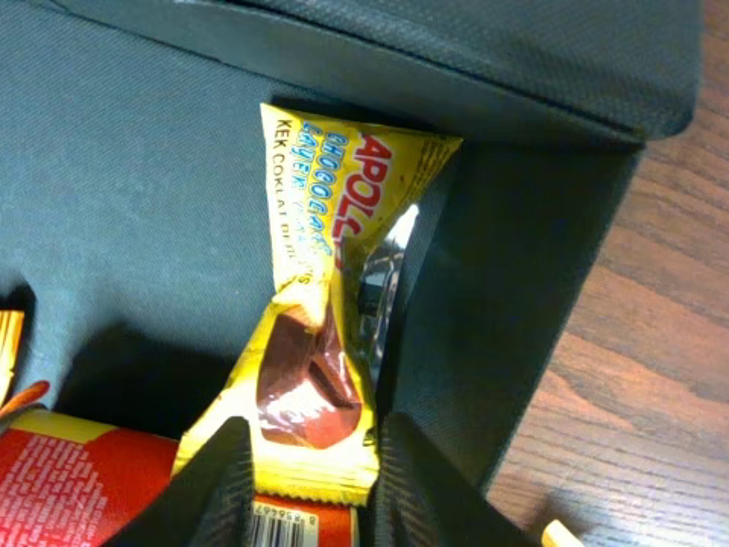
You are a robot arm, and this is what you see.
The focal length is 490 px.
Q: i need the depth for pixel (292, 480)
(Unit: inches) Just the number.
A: 5.2
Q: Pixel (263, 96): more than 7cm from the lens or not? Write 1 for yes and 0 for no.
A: 1
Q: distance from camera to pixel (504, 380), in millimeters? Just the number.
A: 95
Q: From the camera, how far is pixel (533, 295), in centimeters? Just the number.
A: 9.3
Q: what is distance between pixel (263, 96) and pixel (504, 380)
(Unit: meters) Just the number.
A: 0.102
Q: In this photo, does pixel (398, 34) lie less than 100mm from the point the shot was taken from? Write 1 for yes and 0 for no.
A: 1
